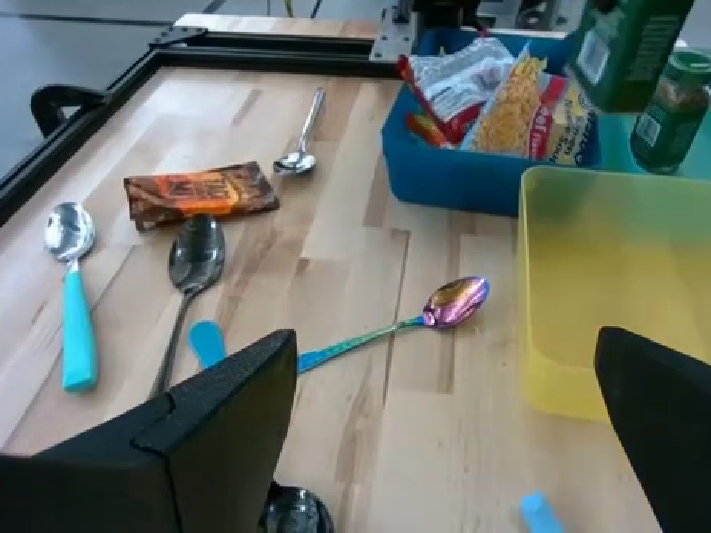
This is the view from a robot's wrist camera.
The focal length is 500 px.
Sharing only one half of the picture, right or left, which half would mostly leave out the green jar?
Left.
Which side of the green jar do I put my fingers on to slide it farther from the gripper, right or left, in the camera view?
Left.
